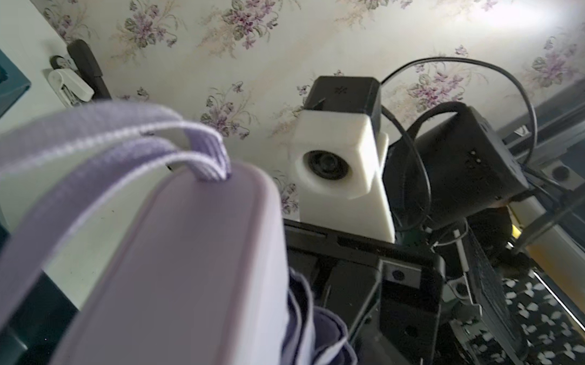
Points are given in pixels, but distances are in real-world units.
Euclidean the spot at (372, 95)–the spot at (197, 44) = 615 millimeters.
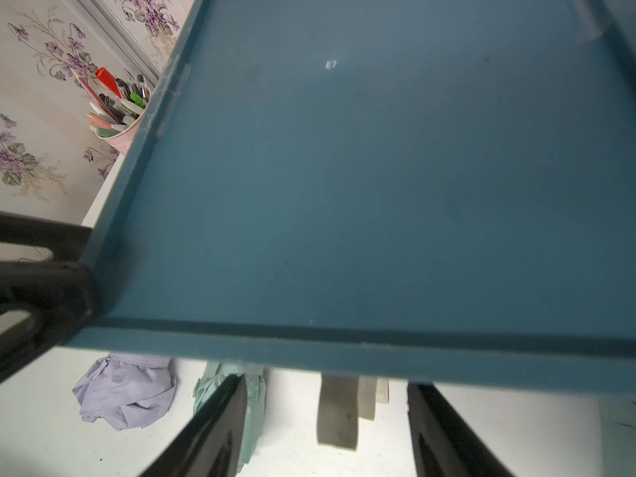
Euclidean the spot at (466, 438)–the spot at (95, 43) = 797 millimeters.
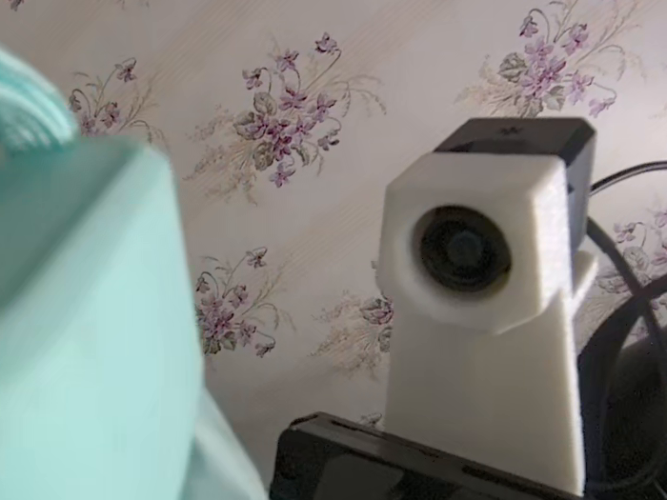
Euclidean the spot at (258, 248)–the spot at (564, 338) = 577 millimeters.
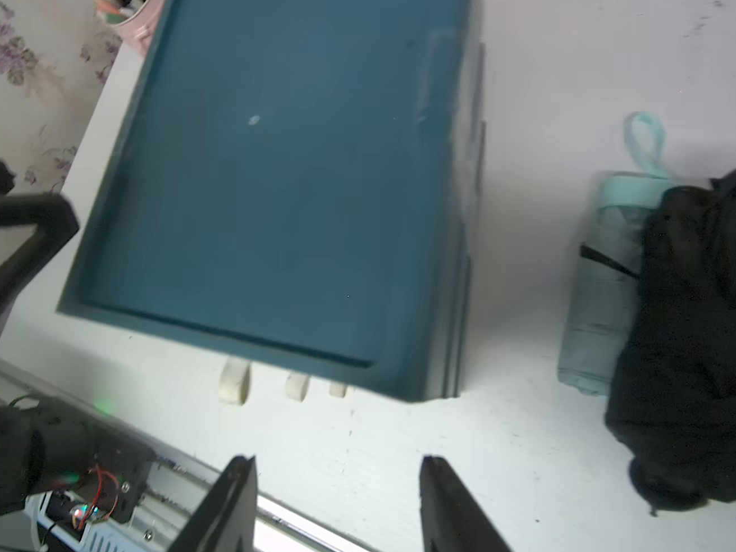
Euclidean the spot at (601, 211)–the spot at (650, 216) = 41 millimeters.
